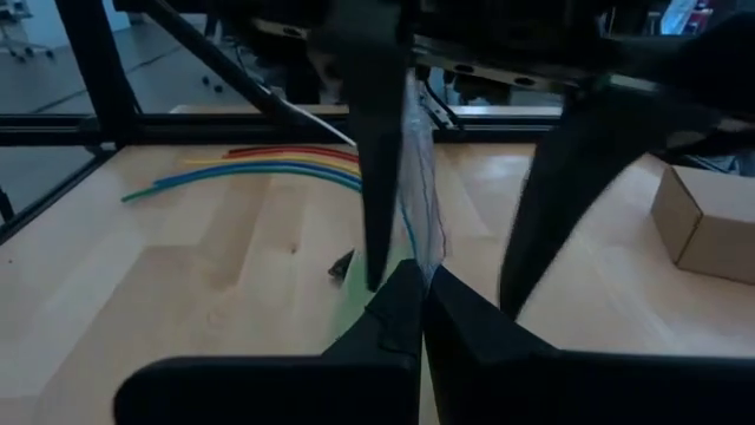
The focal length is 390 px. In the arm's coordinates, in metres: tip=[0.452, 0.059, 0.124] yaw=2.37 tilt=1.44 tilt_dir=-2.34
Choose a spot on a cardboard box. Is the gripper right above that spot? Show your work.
Cardboard box: at (703, 204)
Spot straight below the gripper: below the image
Error right in the image ~ 0.247 m
Error up in the image ~ 0.185 m
Image right, in the arm's axes = (cos(yaw), sin(yaw)) = (cos(2.37), sin(2.37)) = (-0.717, 0.697)
Image up, in the arm's axes = (-sin(yaw), cos(yaw)) = (-0.697, -0.717)
Move = error right * image right + error up * image up = 0.247 * (-0.717, 0.697) + 0.185 * (-0.697, -0.717) = (-0.306, 0.040) m
New position = tip + move = (0.452, 0.059) + (-0.306, 0.040) = (0.146, 0.099) m
Length of the move = sqrt((-0.306)**2 + 0.040**2) = 0.309 m
Lined up (within 0.02 m)? 0.309 >= 0.02, so no
